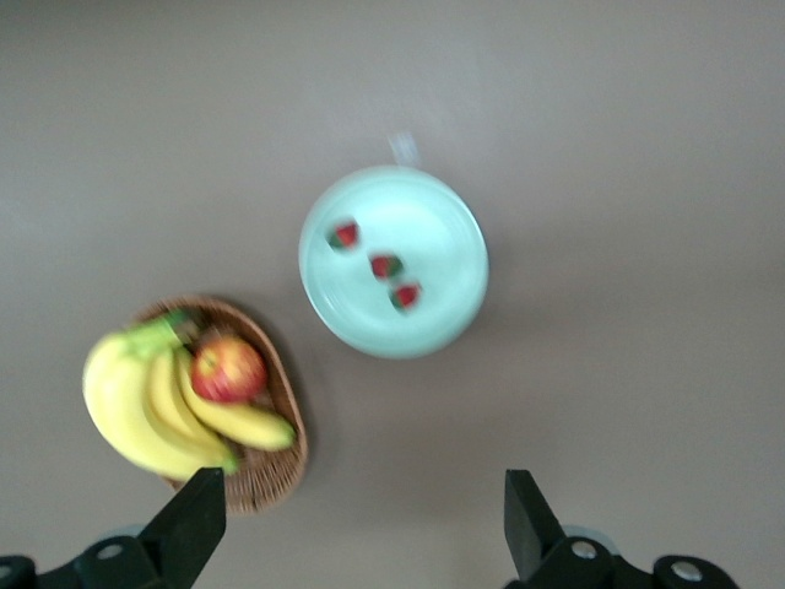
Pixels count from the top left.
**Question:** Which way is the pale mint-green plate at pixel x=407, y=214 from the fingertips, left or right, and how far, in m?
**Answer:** right 0.022

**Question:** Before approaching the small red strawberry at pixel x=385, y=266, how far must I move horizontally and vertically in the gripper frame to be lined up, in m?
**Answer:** left 0.002, then up 0.067

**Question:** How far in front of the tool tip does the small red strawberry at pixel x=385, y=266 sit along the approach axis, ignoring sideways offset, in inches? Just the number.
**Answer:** 13.8

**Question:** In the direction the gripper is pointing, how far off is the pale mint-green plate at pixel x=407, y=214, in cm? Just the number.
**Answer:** 35.7

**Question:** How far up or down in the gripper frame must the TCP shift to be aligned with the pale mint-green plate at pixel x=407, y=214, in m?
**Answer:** up 0.123

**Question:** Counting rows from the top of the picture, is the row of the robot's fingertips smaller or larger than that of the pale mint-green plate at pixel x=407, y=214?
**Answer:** larger

